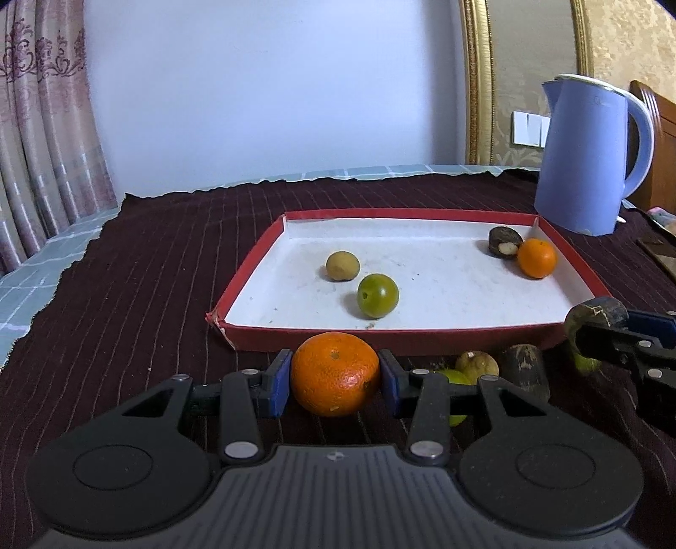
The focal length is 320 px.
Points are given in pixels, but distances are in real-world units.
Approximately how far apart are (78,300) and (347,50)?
2.746 feet

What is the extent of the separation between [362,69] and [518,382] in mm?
849

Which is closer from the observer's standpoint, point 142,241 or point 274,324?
point 274,324

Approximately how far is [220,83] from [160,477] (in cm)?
98.7

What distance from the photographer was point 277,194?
0.534 m

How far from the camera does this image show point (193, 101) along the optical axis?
30.83 inches

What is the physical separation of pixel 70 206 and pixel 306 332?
43.85 inches

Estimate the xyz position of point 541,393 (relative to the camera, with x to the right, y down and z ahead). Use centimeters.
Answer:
(12.2, 6.6, 14.9)

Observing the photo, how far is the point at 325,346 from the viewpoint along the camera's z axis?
0.136 metres

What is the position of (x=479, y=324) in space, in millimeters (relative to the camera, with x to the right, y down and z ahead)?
(115, 34, 233)

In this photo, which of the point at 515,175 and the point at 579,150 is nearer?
the point at 579,150

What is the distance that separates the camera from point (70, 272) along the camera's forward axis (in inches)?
14.31

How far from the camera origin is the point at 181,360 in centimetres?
22.6

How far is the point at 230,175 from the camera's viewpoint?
91.8 cm

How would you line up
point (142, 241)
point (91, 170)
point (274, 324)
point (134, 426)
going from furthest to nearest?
point (91, 170)
point (142, 241)
point (274, 324)
point (134, 426)

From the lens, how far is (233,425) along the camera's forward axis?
0.069 meters

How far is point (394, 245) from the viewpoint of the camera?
0.347 metres
